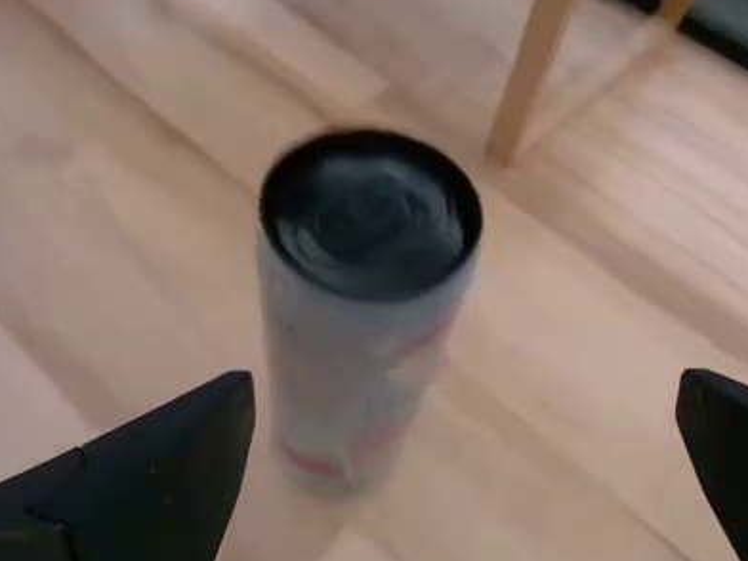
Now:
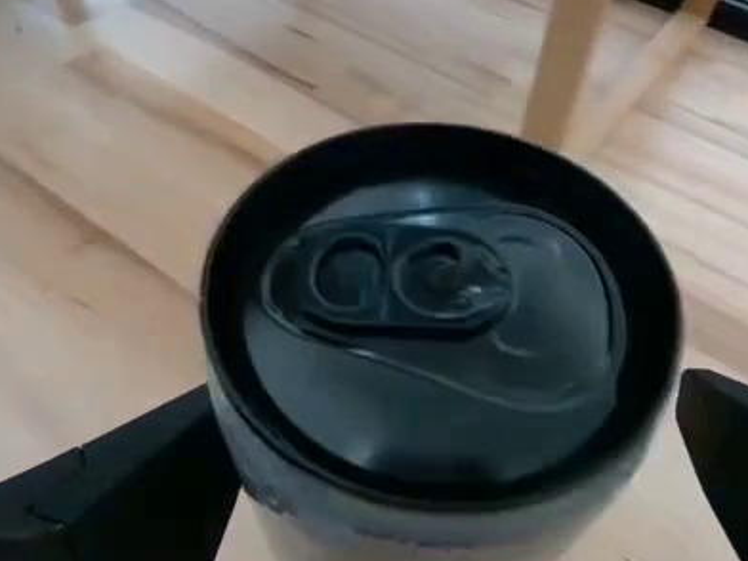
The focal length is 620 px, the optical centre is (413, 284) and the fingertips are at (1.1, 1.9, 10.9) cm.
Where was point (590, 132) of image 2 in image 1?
[562, 105]
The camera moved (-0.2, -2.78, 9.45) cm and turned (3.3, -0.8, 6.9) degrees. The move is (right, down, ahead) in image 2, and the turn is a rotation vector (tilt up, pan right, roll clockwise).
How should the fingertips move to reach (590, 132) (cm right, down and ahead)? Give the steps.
Same point in image 1: (562, 105)
Lens distortion: small
Corrected for the turn = (562, 105) rotated by (-3.3, 0.8, -6.9) degrees = (549, 126)
Shift in x = 549 − 590 = -41 px
Pixels from centre = 549 − 413 = 136 px
Depth = (focal length × move right − pixels from centre × move ahead) ÷ shift = (620 × (-0.2) − 136 × 9.45) ÷ (-41) = (-124 − 1285.2) ÷ (-41) = -1409.2 ÷ (-41) = 34.4 cm
Right of the camera = (x − centre x) × depth ÷ focal length = (590 − 413) × 34.4 ÷ 620 = 9.8 cm
Down from the camera = (y − centre y) × depth ÷ focal length = (132 − 284) × 34.4 ÷ 620 = -8.4 cm
Offset = (right, down, depth) − fingertips = (9.8, -8.4, 34.4) − (1.1, 1.9, 10.9) = (8.7, -10.3, 23.5) cm
If I closed now, would that point be between the fingertips? no
